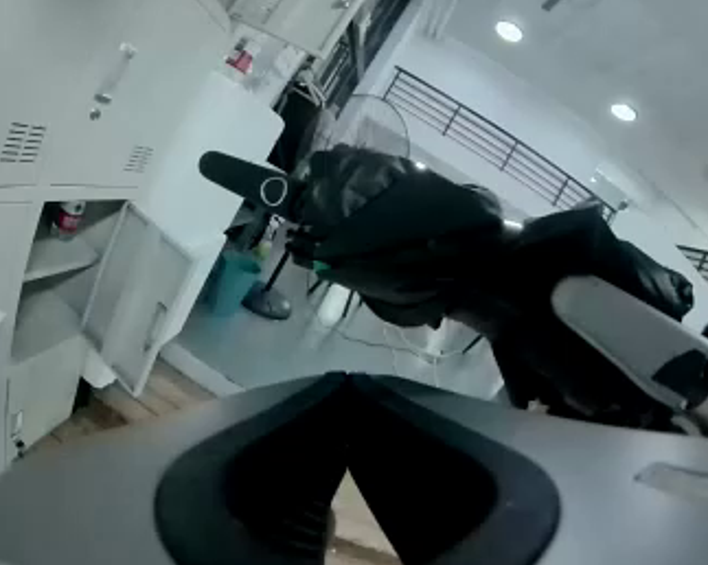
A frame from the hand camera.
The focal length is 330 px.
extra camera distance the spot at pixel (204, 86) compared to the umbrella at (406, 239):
48 cm
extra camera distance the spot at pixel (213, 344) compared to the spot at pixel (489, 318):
125 cm
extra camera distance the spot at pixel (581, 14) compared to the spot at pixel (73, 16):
296 cm
